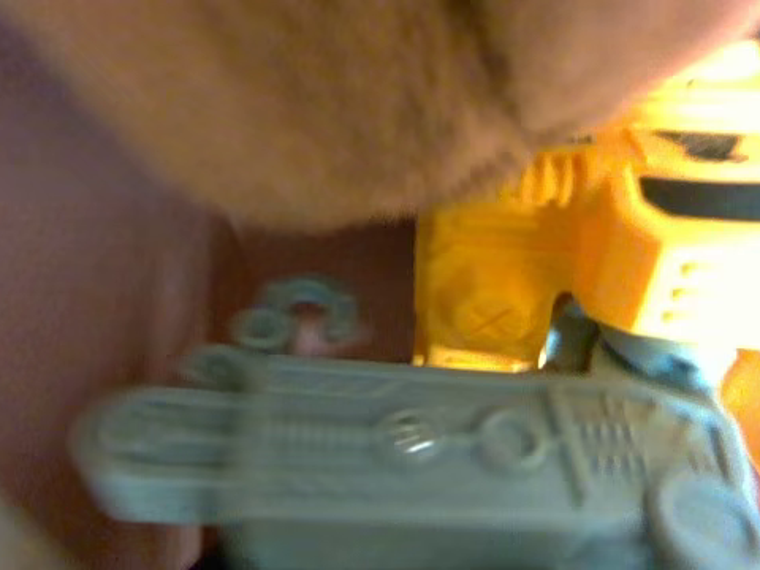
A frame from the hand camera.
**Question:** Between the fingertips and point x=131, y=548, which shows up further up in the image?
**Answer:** the fingertips

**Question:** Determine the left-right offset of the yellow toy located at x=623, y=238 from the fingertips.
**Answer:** right by 3 centimetres

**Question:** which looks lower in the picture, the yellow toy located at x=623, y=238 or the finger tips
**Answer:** the finger tips

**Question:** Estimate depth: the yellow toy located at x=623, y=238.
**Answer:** 7 centimetres

